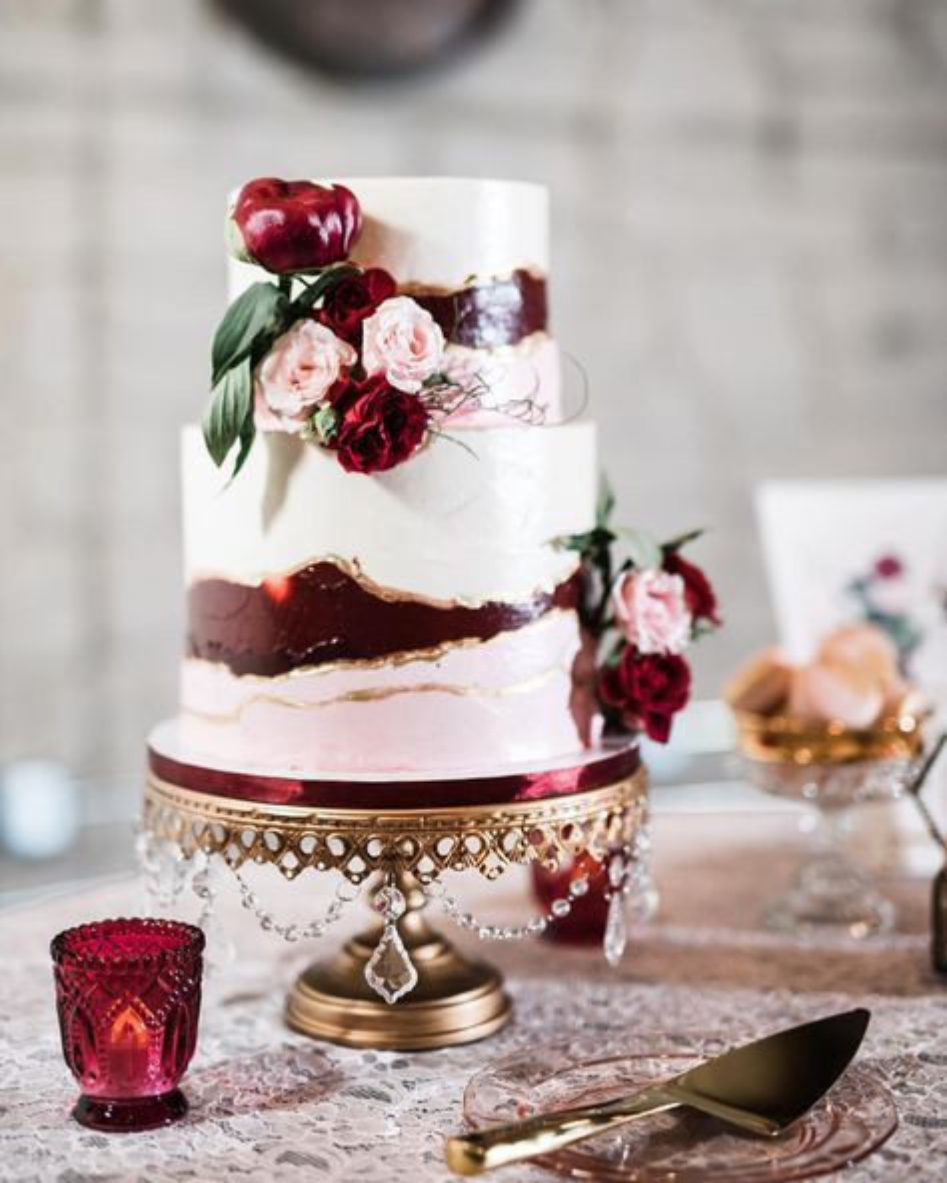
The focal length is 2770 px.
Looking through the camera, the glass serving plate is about 1.28 m away.
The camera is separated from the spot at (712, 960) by 1.58 m.
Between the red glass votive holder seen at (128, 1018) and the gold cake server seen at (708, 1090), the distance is 0.28 m.
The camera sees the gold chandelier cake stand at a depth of 1.39 m.
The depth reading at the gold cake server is 1.30 m.
